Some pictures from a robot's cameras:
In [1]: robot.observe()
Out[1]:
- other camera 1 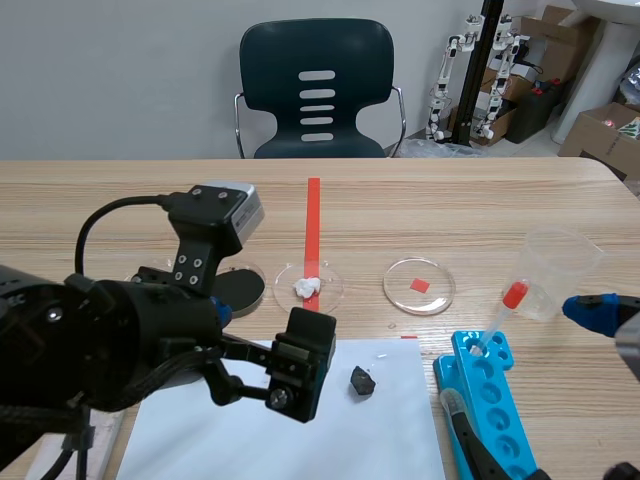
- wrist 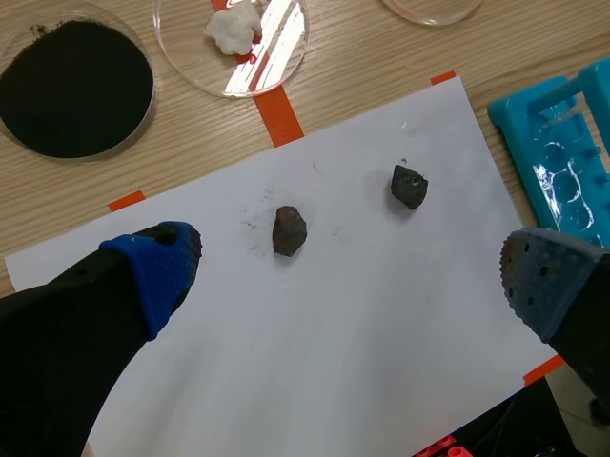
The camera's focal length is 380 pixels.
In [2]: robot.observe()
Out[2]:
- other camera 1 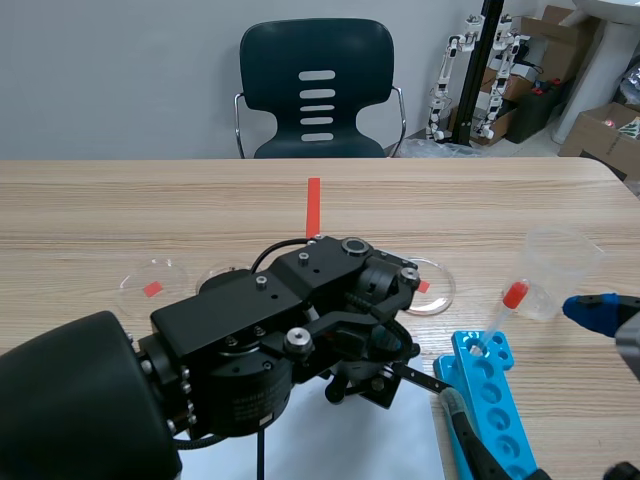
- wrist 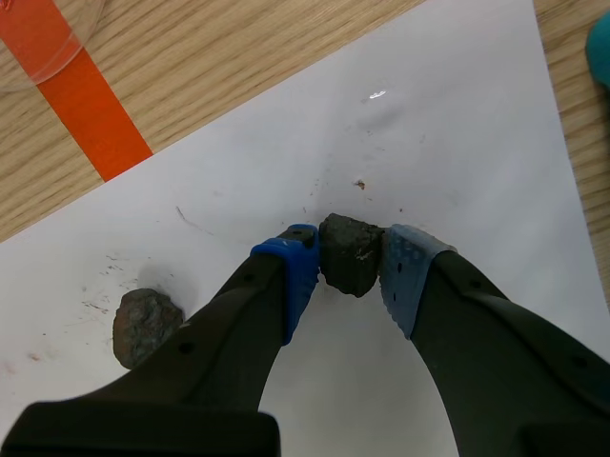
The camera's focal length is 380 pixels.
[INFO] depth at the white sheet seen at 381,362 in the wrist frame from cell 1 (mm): 232
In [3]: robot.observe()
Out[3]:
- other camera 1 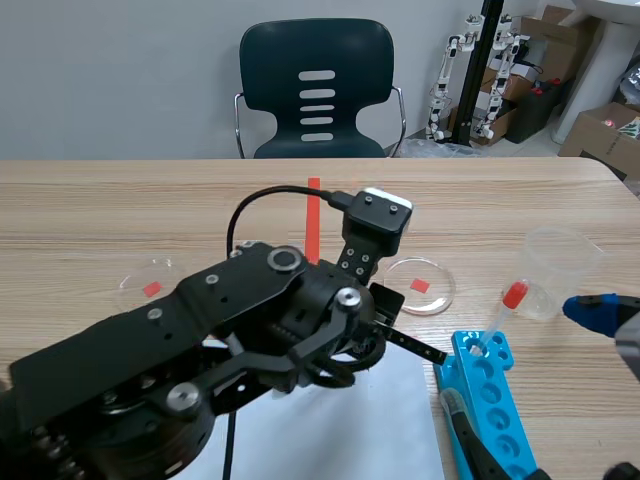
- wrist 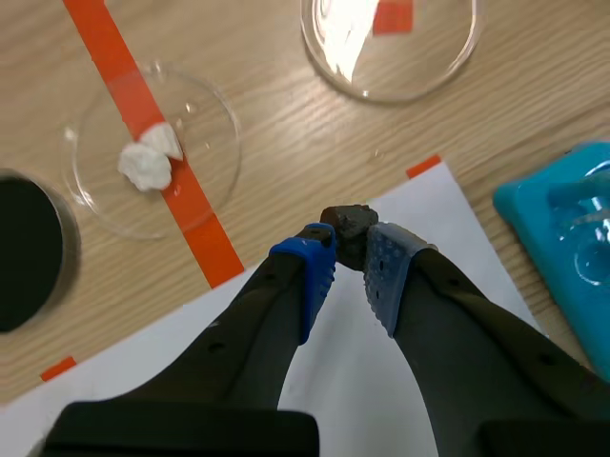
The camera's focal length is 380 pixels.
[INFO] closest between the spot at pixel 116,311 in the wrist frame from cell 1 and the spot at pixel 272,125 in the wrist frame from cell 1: spot at pixel 116,311 in the wrist frame from cell 1
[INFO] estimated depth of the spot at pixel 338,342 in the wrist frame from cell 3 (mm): 187
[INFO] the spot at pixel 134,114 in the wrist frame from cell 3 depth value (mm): 198
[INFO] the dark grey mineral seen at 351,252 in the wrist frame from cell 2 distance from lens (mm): 125
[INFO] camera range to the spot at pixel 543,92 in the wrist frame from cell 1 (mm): 250
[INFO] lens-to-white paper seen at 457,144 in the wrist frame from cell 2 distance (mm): 114
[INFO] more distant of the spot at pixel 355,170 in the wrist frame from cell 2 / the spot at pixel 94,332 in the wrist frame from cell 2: spot at pixel 94,332 in the wrist frame from cell 2
